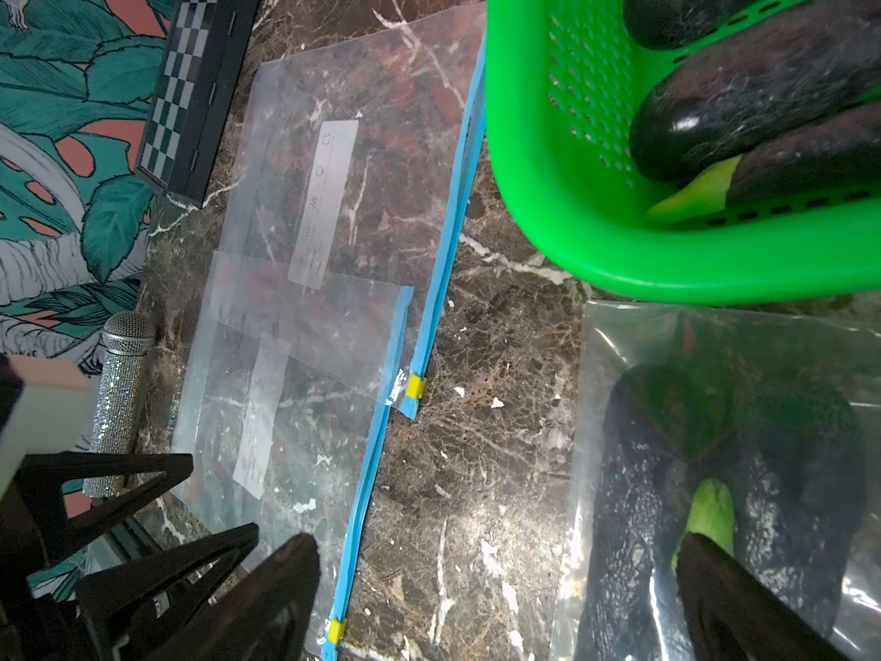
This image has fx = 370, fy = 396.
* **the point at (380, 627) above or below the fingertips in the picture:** below
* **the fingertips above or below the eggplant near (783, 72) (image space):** below
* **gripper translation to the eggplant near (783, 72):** 9.8 centimeters to the right; 10.8 centimeters up; 9.0 centimeters forward
